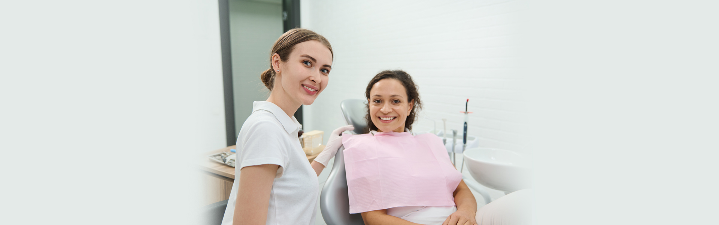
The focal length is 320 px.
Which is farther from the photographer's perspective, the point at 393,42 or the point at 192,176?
the point at 393,42

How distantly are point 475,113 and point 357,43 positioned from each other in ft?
4.80

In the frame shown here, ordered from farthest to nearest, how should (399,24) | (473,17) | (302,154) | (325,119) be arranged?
1. (325,119)
2. (399,24)
3. (473,17)
4. (302,154)

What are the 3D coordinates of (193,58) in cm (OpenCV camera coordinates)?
(-134, -43, 256)

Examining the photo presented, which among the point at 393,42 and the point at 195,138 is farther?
the point at 393,42

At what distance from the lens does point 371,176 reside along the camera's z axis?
135 cm

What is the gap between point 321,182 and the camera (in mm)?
1870

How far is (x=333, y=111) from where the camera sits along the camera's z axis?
374 cm

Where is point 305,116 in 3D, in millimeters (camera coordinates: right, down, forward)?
(-683, 45, 3998)

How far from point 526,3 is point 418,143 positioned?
4.36 ft

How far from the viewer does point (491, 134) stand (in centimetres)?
247

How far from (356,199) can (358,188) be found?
5 cm

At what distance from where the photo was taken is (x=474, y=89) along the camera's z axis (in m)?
2.50

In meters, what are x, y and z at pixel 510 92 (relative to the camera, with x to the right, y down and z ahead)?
(1.09, -0.15, 2.31)

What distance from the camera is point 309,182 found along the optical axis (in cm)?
95

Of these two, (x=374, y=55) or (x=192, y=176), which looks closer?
(x=192, y=176)

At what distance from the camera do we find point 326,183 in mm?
1368

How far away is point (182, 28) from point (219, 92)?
180 cm

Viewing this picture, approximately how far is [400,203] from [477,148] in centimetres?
78

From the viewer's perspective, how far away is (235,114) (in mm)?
3193

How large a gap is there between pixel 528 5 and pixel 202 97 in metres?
2.58

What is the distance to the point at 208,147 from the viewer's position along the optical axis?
2.82 m

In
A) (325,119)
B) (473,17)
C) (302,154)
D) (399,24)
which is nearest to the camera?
(302,154)
